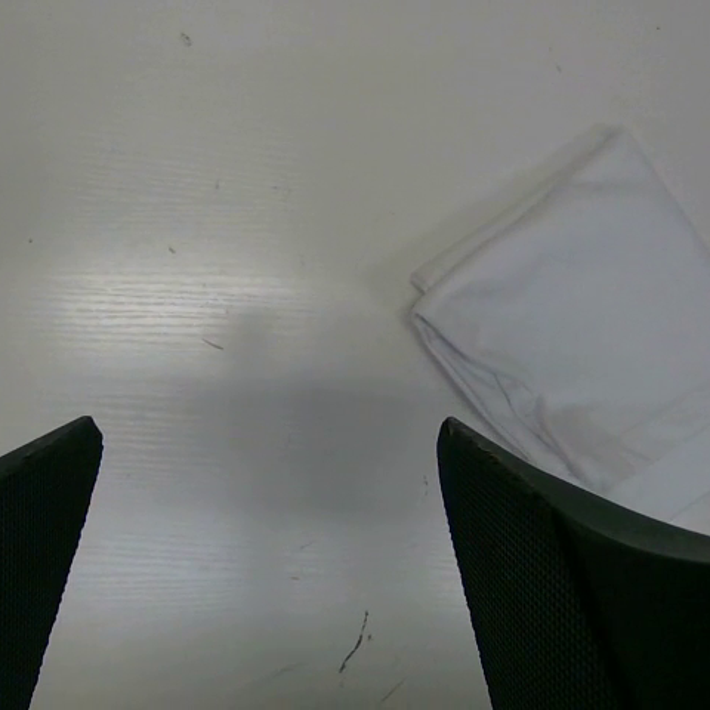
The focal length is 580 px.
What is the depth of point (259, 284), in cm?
32.6
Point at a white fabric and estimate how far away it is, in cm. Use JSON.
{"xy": [586, 321], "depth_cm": 34.1}
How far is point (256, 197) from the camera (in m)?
0.323
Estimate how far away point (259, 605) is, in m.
0.336
